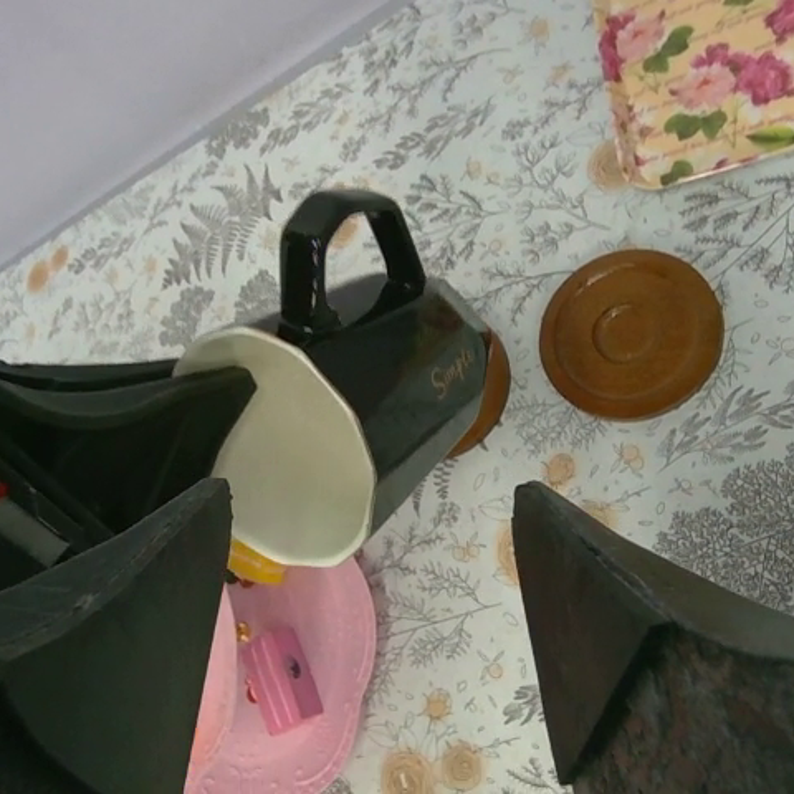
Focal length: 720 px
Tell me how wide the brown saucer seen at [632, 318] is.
0.107 metres
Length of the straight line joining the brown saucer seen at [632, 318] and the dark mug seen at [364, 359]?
0.282 metres
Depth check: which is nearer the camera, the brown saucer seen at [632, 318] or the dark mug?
the dark mug
